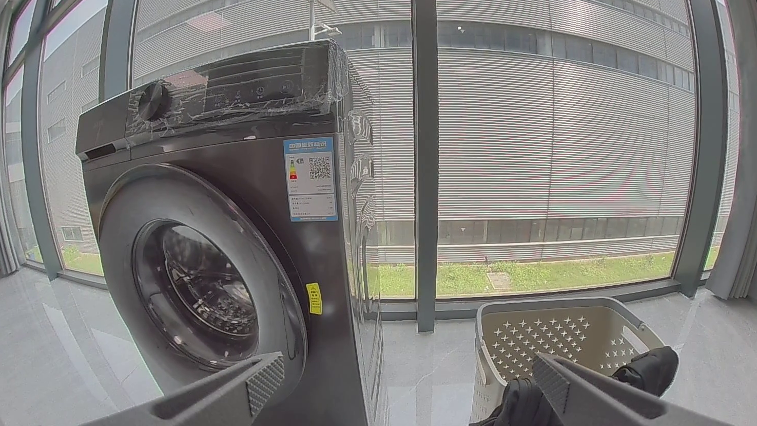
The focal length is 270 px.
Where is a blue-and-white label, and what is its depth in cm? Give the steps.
Location: (309, 163)
Edge pixels: (307, 138), (312, 220)
Size in pixels = √((312 - 307)² + (220 - 138)²) = 82 px
Physical size ≈ 10.7 cm
Distance = focal length · physical size / size in pixels = 270 · 10.7 / 82 = 35.2 cm
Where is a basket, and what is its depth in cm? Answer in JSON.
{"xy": [590, 330], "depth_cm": 56.2}
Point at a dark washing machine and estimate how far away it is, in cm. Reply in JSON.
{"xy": [248, 132], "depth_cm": 31.2}
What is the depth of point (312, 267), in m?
0.368
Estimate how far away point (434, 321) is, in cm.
106.2
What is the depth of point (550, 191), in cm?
100.2
